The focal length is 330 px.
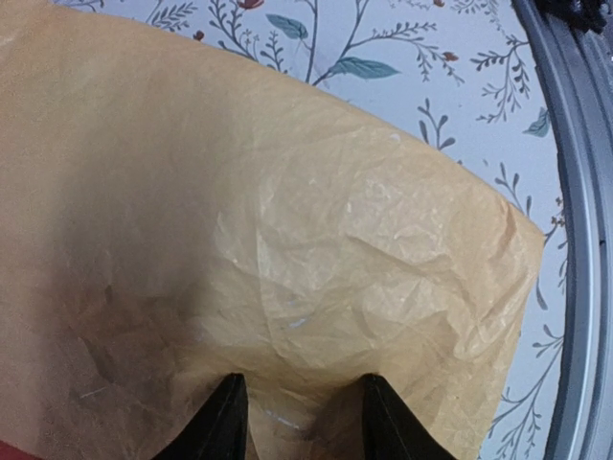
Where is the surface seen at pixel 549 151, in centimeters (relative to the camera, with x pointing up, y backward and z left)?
(3.5, -12.3, -11.7)

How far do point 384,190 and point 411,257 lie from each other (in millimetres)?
19

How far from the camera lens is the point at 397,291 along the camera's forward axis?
0.271ft

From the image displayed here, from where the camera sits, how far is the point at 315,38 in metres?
0.13

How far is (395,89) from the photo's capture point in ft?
0.41

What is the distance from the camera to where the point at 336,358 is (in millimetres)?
86

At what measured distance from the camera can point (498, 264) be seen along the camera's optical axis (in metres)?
0.09

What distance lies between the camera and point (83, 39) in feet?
0.36

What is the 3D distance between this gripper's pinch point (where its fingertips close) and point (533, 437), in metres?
0.10

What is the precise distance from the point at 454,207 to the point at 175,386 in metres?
0.10

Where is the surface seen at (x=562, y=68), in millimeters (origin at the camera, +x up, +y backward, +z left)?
(94, -137, -155)

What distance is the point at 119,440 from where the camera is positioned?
0.274 feet

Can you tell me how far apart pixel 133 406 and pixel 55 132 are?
0.354 feet

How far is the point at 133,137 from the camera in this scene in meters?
0.10

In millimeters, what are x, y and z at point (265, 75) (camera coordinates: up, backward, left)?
(47, -95, 12)

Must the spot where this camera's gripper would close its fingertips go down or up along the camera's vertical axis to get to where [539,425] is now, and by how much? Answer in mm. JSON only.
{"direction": "down", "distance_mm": 33}

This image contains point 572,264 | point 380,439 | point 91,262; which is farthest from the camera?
point 572,264

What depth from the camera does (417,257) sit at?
3.21 inches

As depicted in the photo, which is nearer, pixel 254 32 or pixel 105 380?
pixel 105 380

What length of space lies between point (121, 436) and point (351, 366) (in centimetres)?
8.3

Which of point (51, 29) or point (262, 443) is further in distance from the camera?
point (51, 29)

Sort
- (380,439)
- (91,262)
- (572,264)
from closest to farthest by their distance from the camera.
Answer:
(380,439)
(91,262)
(572,264)

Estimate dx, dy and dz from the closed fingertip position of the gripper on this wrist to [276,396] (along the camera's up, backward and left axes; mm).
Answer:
(0, 4, 9)

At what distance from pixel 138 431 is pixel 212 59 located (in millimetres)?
130

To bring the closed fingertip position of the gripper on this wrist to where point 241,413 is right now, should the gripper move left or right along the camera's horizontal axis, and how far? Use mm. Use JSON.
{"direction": "left", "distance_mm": 19}

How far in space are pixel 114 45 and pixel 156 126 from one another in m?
0.05

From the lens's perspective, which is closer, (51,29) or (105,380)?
(105,380)
